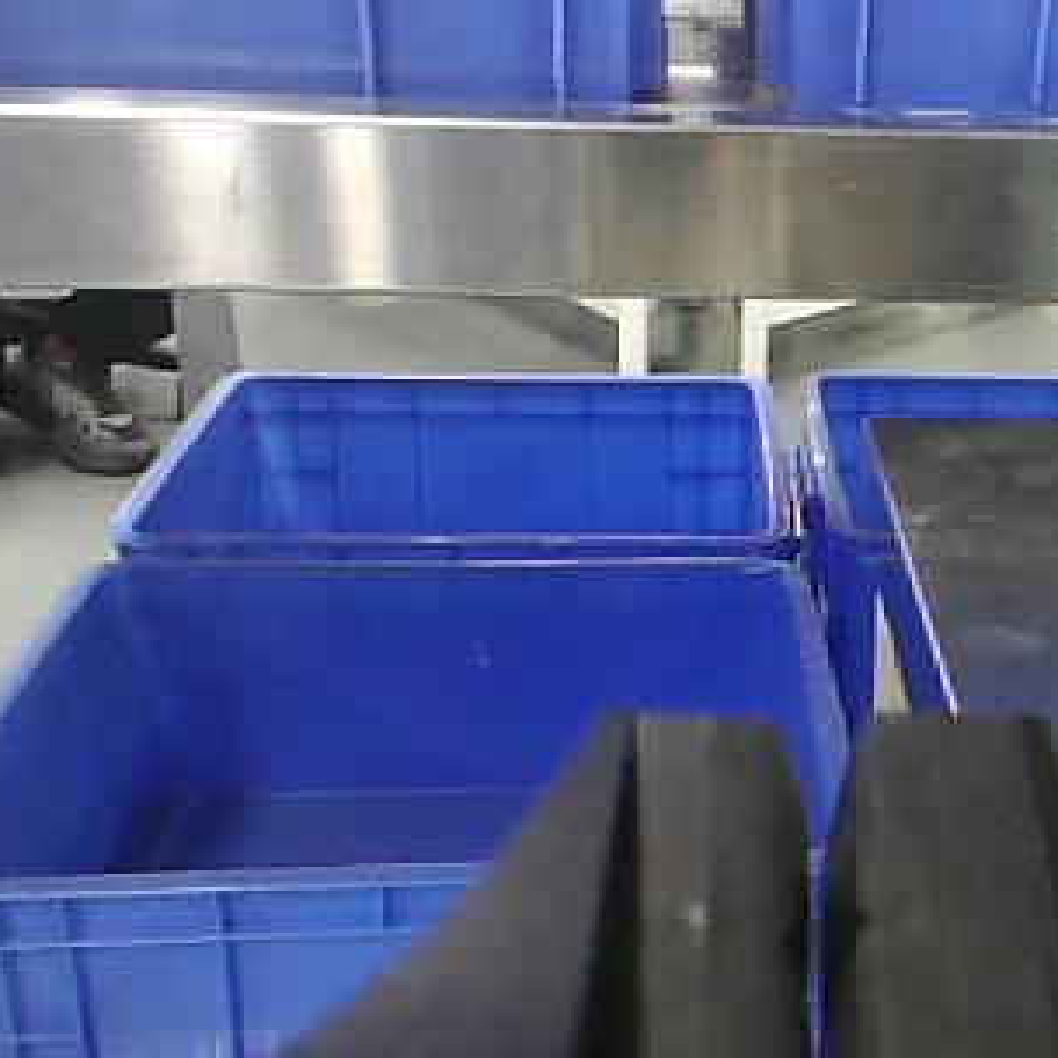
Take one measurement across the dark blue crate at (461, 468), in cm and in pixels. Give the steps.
True span ≈ 42.5 cm
Edges: (154, 468), (784, 468)
Span in pixels = 784 - 154 = 630 px
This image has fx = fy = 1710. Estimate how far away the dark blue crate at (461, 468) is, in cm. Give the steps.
Distance from the camera = focal length * true span / span in pixels = 1710 * 42.5 / 630 = 115.4 cm
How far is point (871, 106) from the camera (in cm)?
62.7
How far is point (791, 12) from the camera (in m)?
0.62
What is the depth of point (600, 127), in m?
0.56
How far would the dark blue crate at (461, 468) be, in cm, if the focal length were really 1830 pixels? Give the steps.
Distance from the camera = focal length * true span / span in pixels = 1830 * 42.5 / 630 = 123.5 cm
